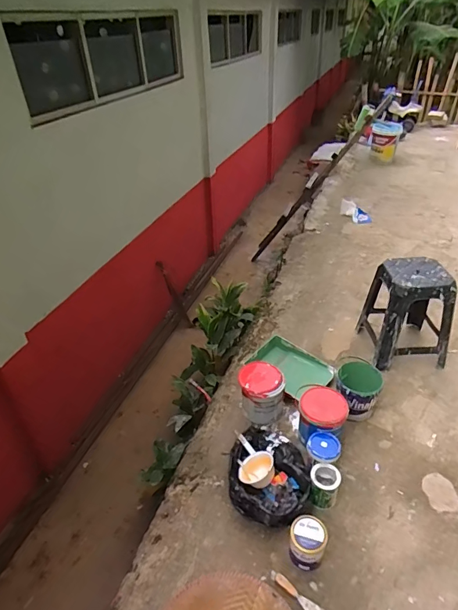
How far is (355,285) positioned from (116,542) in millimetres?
2020

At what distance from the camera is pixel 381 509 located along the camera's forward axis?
56.53 inches

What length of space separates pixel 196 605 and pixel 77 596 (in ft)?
4.163

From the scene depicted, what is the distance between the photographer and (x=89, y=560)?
2160mm

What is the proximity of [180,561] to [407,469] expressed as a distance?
89.9 centimetres

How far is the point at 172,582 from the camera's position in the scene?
124.4cm

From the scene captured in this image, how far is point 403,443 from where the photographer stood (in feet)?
5.438

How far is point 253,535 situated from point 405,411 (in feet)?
2.772

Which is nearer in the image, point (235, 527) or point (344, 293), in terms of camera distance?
point (235, 527)

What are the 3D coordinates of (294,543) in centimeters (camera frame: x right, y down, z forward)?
(20.0, 72.2, 124.4)

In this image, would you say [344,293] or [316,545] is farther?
[344,293]

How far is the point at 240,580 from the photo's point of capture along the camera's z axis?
1238 mm

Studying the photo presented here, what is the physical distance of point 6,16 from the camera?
2.183m

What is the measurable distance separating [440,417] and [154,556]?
1.252 meters

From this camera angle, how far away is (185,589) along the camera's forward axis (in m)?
1.219

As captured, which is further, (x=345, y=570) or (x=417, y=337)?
(x=417, y=337)

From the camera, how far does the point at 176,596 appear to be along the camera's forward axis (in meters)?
1.202

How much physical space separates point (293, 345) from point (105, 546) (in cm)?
148.0

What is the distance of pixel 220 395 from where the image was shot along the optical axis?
6.353 ft

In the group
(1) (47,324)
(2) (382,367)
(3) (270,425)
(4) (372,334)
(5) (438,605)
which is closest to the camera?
(5) (438,605)

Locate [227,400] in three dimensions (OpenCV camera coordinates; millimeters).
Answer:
(-7, 433, 1863)

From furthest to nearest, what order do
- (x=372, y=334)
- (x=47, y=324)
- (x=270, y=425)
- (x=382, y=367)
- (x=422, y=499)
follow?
(x=47, y=324) > (x=372, y=334) > (x=382, y=367) > (x=270, y=425) > (x=422, y=499)

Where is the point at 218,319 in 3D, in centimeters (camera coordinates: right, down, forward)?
(-6.8, 9.1, 261.3)
